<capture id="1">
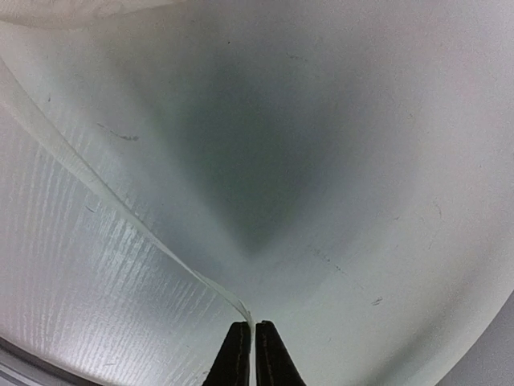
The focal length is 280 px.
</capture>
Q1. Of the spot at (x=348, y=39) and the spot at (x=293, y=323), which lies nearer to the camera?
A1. The spot at (x=348, y=39)

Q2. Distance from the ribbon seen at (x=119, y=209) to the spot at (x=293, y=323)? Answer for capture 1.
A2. About 10.1cm

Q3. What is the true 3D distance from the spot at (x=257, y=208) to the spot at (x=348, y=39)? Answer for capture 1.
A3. About 7.7cm

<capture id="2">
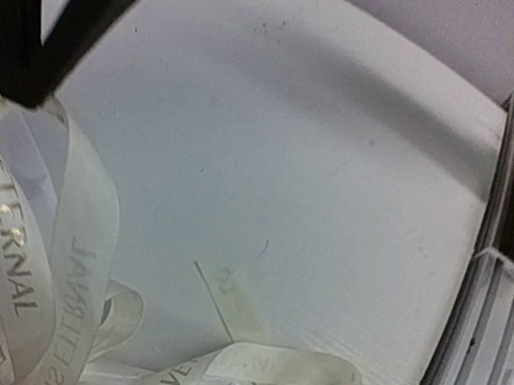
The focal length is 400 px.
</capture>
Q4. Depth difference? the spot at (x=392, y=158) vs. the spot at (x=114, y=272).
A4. About 11.3cm

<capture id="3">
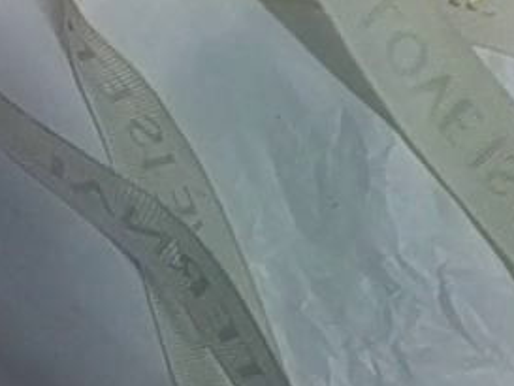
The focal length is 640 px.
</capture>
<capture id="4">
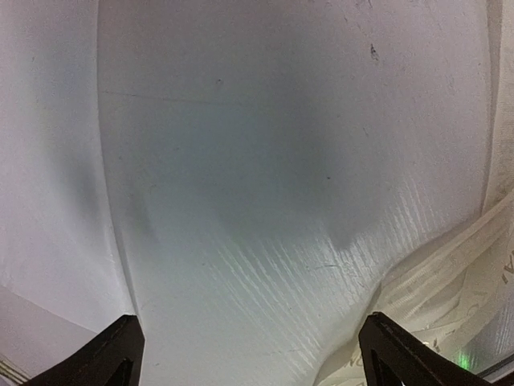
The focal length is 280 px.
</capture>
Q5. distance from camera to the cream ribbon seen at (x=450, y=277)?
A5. About 11.1cm

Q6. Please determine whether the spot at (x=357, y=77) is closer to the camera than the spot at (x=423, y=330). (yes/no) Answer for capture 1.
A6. Yes

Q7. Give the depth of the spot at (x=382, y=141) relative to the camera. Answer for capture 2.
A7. About 36.4cm

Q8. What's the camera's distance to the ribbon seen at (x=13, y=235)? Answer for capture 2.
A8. About 12.1cm

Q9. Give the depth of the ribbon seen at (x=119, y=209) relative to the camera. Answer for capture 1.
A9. About 9.8cm

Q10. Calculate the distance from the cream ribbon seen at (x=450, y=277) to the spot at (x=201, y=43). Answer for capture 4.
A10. About 15.7cm

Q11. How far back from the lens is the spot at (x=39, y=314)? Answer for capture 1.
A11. About 10.5cm

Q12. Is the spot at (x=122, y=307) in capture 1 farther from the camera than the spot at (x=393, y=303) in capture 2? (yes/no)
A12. No

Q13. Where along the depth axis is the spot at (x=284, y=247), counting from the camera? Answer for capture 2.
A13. About 27.9cm

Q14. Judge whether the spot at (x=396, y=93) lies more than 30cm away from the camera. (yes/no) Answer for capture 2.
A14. Yes

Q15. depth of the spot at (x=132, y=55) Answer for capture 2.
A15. About 35.4cm

